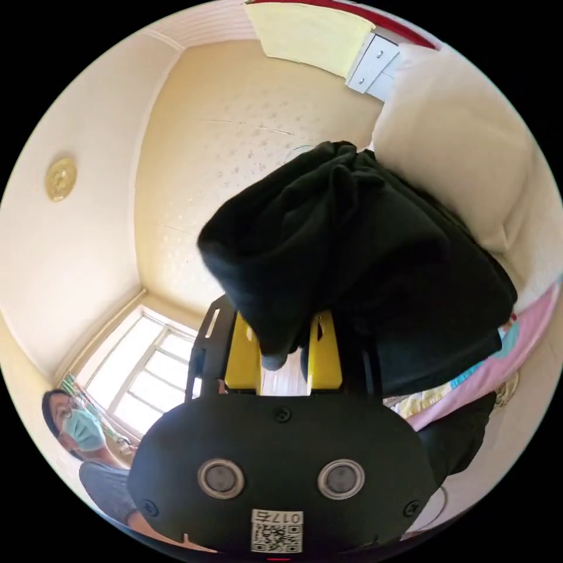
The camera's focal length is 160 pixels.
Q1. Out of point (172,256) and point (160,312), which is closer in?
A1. Point (172,256)

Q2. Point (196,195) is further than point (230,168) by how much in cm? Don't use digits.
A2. Sixteen centimetres

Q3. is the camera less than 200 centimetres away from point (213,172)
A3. Yes

